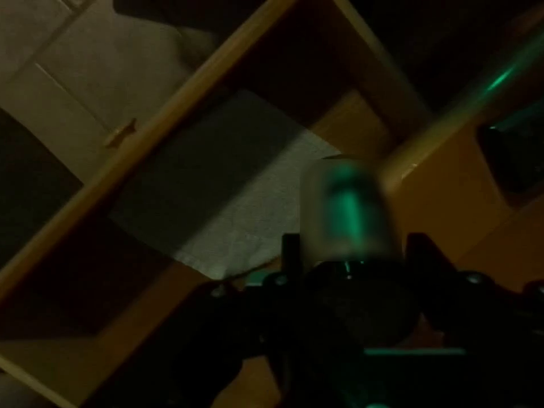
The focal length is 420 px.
I want to know how far point x=518, y=93 is from point x=254, y=112. In centimetres, please. A rough figure will do.
Answer: I'd say 29 centimeters.
depth of point x=381, y=341
In centimetres, please. A rough figure will do.
Answer: Its depth is about 15 centimeters.
Point x=375, y=338 is how far from the camera? In centimetres, please. A rough figure will do.
Answer: That's 15 centimeters.
